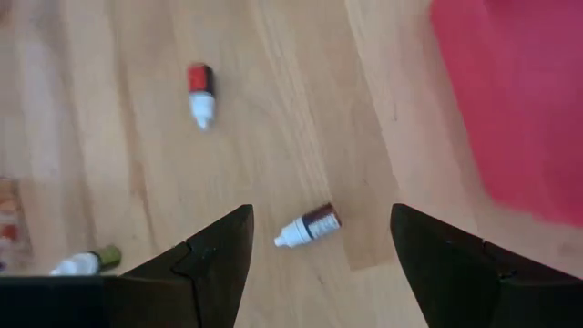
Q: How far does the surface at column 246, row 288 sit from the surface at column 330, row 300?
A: roughly 6 cm
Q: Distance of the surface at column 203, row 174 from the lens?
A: roughly 23 cm
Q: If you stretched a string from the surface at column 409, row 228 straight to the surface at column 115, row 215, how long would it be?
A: roughly 23 cm
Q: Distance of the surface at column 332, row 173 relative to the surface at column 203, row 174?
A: roughly 10 cm
